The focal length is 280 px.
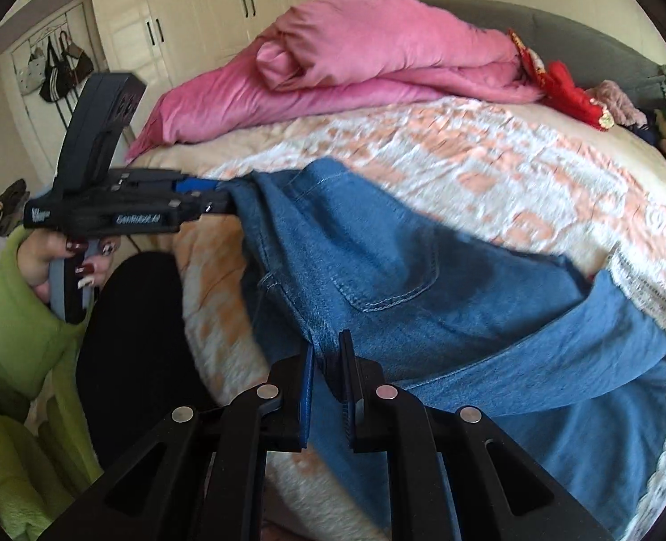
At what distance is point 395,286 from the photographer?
0.148 meters

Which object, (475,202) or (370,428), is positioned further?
(475,202)

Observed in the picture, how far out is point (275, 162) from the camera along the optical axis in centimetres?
38.2

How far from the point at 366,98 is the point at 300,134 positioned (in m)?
0.223

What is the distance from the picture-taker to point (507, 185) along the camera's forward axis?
0.274 metres

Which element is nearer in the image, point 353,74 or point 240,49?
point 353,74

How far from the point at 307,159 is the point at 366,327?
0.317 metres

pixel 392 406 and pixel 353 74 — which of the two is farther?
pixel 353 74

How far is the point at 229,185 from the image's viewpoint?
19.4 cm

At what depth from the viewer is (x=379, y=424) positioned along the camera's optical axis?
6.5 cm

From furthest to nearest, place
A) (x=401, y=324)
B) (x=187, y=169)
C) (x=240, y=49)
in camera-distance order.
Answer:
(x=240, y=49) → (x=187, y=169) → (x=401, y=324)

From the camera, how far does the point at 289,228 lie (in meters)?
0.144

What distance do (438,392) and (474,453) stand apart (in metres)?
0.069

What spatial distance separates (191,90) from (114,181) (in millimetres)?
492

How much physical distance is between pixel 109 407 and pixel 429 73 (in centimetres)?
81.8

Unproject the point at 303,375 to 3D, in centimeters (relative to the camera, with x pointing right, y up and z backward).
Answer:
(-1.0, -3.5, -8.6)

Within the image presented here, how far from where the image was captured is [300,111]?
536mm

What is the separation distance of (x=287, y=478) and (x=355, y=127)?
0.486 meters

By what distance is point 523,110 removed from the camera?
1.847 feet

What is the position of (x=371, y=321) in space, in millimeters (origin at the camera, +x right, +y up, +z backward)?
(19, -25, -135)

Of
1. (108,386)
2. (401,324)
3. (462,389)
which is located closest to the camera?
(462,389)

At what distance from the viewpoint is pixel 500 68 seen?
62.3 centimetres

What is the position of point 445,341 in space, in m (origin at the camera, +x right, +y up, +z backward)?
(0.056, -0.035, -0.125)
